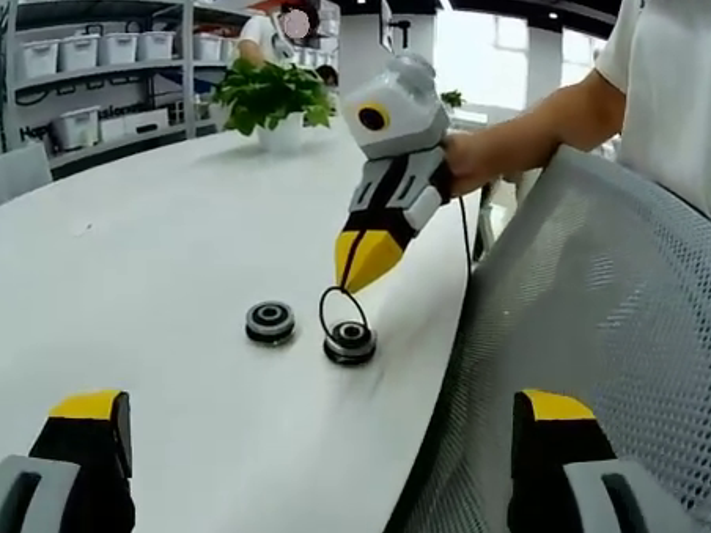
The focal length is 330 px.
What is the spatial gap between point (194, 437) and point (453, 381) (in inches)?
8.55

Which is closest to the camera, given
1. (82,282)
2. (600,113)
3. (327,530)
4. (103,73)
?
(327,530)

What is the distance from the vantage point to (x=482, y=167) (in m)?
0.296

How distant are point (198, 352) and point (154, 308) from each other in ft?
0.296

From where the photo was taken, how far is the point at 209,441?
18.6 cm

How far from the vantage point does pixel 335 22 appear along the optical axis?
3.941 meters

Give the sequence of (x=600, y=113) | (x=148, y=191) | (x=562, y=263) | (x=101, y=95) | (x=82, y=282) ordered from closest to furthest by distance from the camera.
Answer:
(x=562, y=263)
(x=600, y=113)
(x=82, y=282)
(x=148, y=191)
(x=101, y=95)

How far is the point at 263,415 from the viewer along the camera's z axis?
0.212 m

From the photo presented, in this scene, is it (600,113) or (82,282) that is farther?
(82,282)

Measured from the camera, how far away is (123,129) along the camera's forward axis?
1903mm

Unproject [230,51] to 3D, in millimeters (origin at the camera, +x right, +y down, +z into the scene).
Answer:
(-1108, -1927, 2382)

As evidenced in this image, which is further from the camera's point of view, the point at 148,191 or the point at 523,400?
the point at 148,191

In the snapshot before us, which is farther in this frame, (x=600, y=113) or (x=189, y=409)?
(x=600, y=113)

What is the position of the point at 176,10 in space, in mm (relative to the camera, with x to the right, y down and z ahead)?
(-1471, -2125, 1860)

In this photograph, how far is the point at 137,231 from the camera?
455 millimetres

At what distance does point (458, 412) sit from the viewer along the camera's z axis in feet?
0.789

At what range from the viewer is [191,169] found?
806 mm

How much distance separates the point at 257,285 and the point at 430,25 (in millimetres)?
5890

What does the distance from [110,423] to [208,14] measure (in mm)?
3326

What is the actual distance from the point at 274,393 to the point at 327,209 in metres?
0.374

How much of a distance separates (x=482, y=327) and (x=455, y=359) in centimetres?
4.1

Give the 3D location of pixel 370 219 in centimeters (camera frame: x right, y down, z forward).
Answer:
(1.2, -3.6, 25.5)

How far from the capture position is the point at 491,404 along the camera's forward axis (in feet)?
0.741
